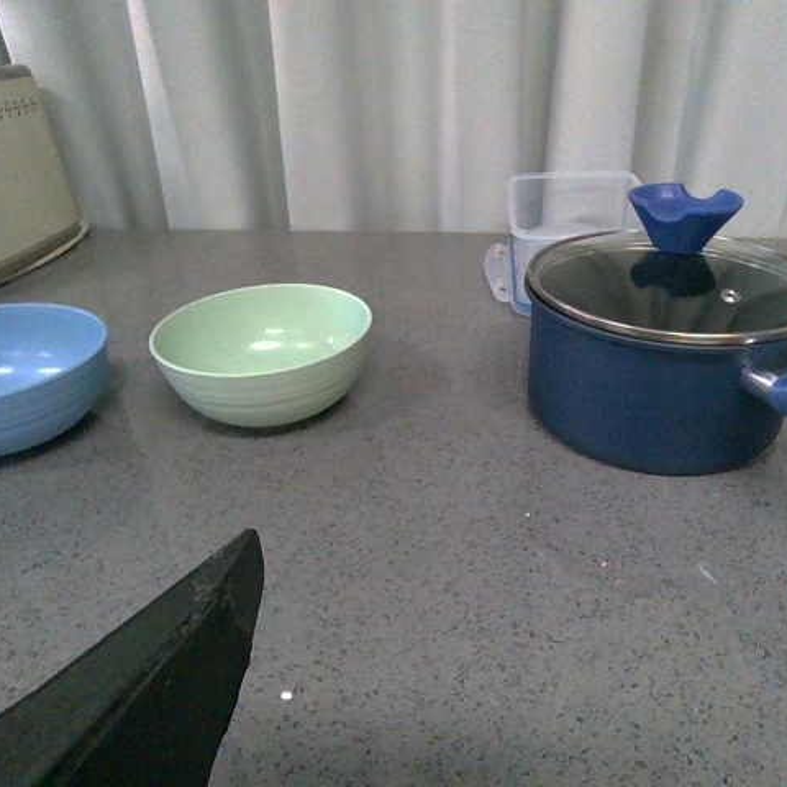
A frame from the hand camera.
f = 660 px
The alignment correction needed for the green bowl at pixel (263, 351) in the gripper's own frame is 15.4 cm to the left and 13.4 cm down.
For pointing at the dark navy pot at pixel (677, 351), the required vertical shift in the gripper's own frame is down.
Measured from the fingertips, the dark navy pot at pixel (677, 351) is 24.1 cm away.
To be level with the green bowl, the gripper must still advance 34.6 cm.
